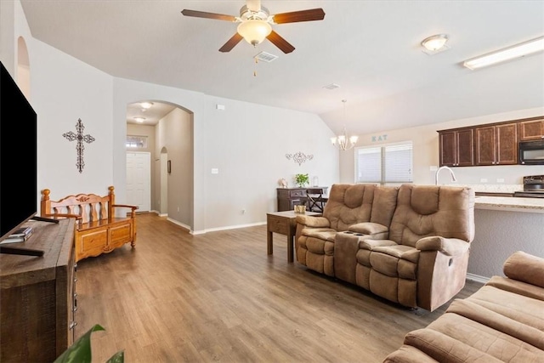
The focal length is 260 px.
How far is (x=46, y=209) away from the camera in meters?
3.43

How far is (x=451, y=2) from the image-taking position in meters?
2.74

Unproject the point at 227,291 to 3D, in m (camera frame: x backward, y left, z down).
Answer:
(-2.83, 0.48, 1.19)

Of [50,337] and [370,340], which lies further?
[370,340]

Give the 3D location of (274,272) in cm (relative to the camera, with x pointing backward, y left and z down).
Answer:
(-335, -3, 116)

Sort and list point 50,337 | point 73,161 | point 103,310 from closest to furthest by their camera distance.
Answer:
point 50,337, point 103,310, point 73,161

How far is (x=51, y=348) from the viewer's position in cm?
103

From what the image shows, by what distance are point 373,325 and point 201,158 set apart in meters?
4.64

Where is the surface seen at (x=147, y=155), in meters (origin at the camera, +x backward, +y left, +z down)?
(-8.87, 4.22, -0.87)

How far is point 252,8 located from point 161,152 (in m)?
6.85

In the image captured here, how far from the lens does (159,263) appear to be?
12.2 ft

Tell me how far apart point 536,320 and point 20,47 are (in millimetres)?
5038

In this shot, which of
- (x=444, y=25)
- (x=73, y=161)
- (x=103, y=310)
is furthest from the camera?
(x=73, y=161)

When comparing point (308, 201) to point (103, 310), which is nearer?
point (103, 310)

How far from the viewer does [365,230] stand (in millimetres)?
2904

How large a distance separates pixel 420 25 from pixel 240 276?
377 centimetres

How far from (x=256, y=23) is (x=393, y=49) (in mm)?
2388

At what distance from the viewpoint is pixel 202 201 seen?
5789 mm

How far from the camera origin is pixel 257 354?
71.7 inches

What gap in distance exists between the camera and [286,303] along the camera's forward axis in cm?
254

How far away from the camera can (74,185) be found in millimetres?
4008

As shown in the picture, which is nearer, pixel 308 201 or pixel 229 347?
pixel 229 347

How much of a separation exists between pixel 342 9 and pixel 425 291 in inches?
115
